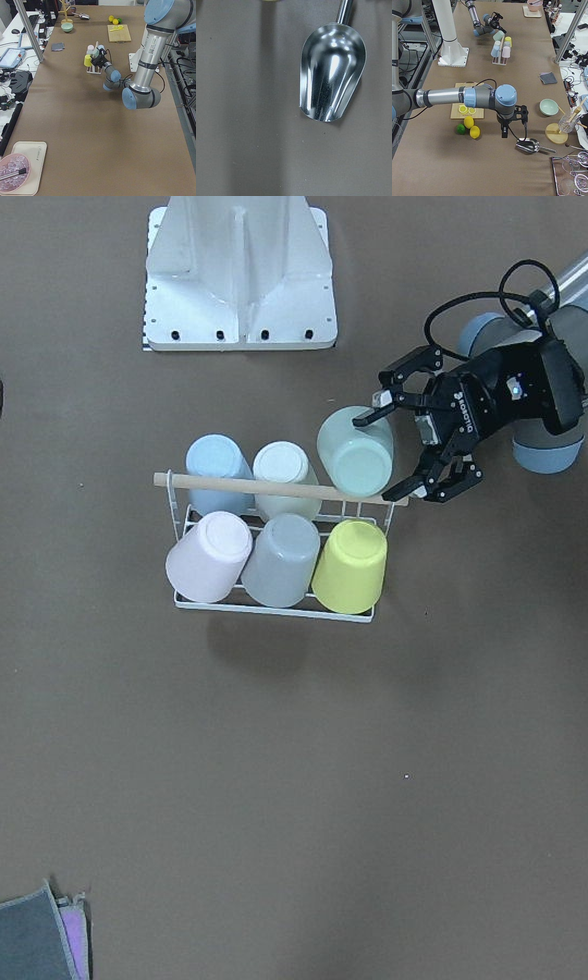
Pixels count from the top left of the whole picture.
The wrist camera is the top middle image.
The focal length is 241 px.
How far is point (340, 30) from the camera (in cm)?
36.2
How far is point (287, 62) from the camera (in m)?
0.405
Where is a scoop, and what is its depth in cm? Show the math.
Pixel: (332, 73)
Opposite edges: (301, 57), (365, 63)
Size in pixels = √((365 - 301)² + (63 - 57)²) = 64 px
Real size ≈ 9.7 cm
Depth = focal length · real size / size in pixels = 241 · 9.7 / 64 = 36.5 cm
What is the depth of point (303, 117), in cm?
40.0
